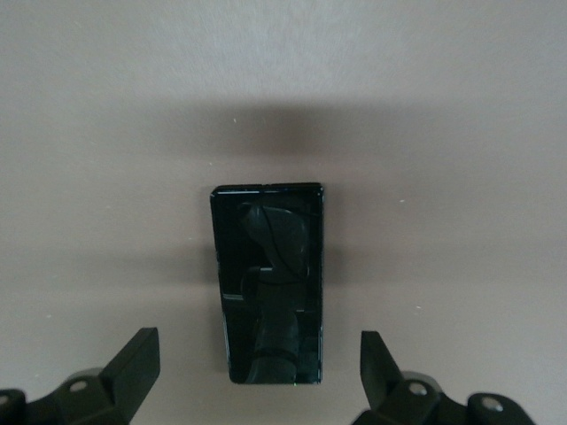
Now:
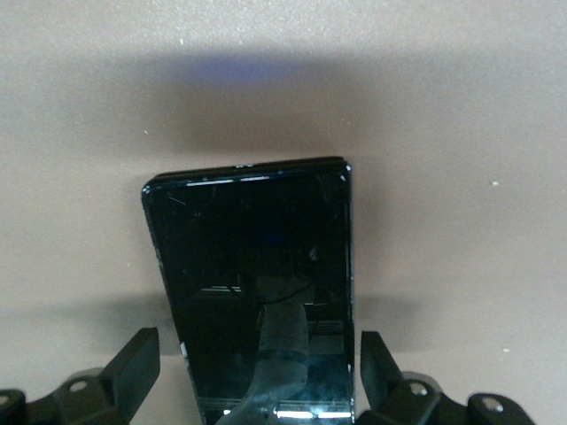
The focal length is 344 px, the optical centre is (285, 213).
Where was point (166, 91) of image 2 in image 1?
[227, 145]
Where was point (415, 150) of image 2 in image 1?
[357, 180]
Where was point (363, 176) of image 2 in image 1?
[329, 193]
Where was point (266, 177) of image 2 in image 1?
[278, 191]
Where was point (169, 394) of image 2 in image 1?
[206, 326]
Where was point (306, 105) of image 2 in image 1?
[299, 155]
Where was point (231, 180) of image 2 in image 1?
[259, 191]
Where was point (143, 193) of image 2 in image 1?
[211, 196]
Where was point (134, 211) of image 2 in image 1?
[202, 207]
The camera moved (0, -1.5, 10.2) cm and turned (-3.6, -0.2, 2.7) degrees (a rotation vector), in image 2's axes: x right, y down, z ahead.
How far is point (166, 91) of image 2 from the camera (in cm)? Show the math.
Match in image 1: (227, 145)
Lens distortion: small
Corrected for the turn = (227, 145) rotated by (3.6, 0.2, -2.7) degrees = (224, 125)
Disparity in x = 224 - 166 = 58 px
Pixels from centre = 224 - 285 = -61 px
Depth = (focal length * move right - pixels from centre * move ahead) / disparity = (344 * 0 - (-61) * 10.2) / 58 = (0 - (-622.2)) / 58 = 622.2 / 58 = 10.7 cm
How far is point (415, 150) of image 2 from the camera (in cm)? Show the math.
Match in image 1: (357, 180)
Lens distortion: small
Corrected for the turn = (357, 180) rotated by (3.6, 0.2, -2.7) degrees = (357, 155)
Disparity in x = 357 - 415 = -58 px
Pixels from centre = 357 - 285 = 72 px
Depth = (focal length * move right - pixels from centre * move ahead) / disparity = (344 * 0 - 72 * 10.2) / (-58) = (0 - 734.4) / (-58) = -734.4 / (-58) = 12.7 cm
